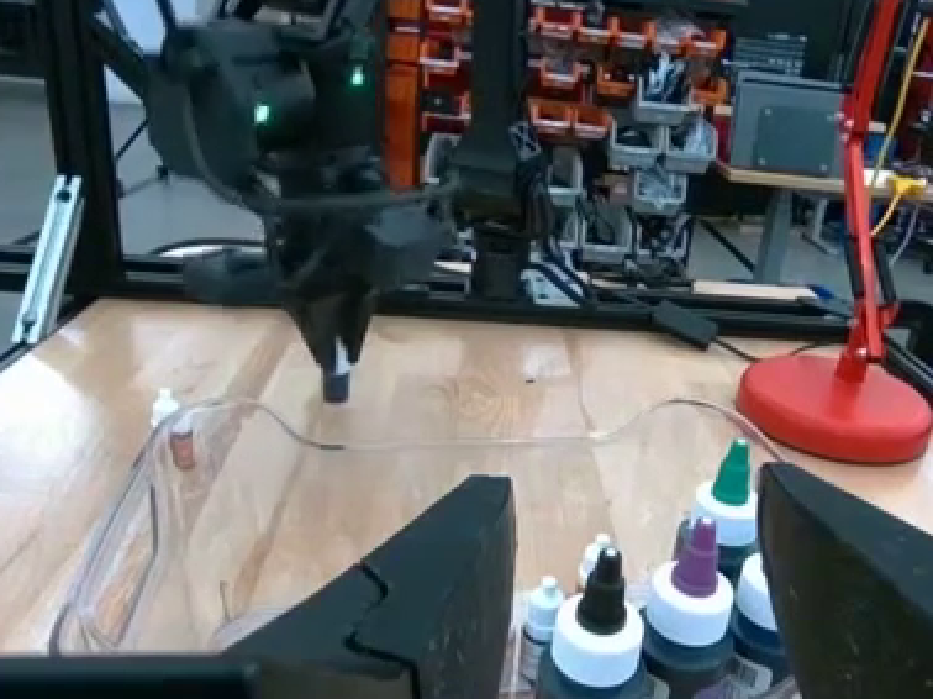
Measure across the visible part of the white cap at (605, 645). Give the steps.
Real span ≈ 2.7 cm
Edges: (553, 636), (640, 652)
Span in pixels = √((640 − 553)² + (652 − 636)²) = 88 px
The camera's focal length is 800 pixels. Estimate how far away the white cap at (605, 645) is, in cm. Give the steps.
Depth = focal length × real span ÷ span in pixels = 800 × 2.7 ÷ 88 = 24.5 cm
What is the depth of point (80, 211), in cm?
66.2
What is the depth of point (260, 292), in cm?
44.6
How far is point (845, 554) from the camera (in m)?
0.079
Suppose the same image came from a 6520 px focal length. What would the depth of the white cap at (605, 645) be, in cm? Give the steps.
Depth = focal length × real span ÷ span in pixels = 6520 × 2.7 ÷ 88 = 200.0 cm
